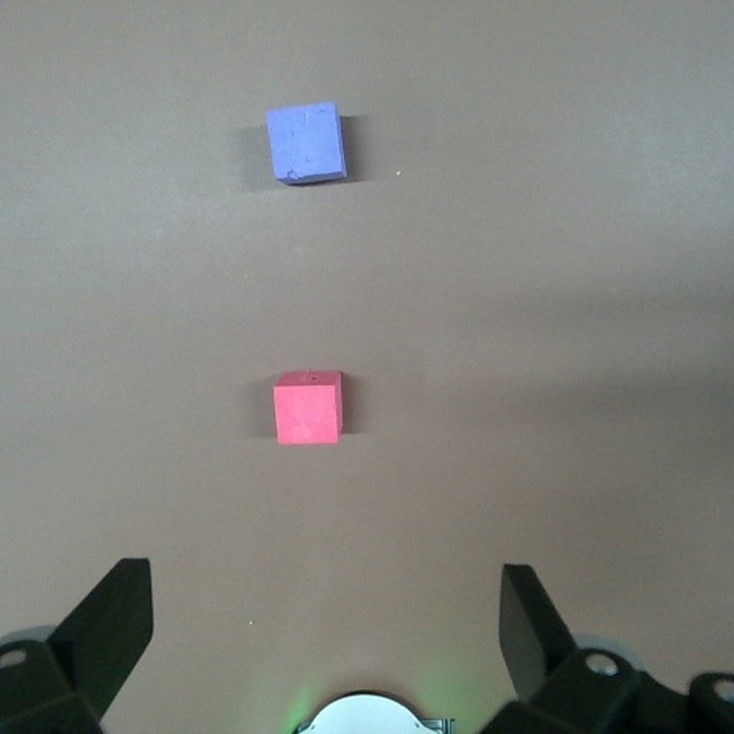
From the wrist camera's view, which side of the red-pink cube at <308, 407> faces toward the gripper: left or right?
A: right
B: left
A
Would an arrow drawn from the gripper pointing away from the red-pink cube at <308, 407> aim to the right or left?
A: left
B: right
B
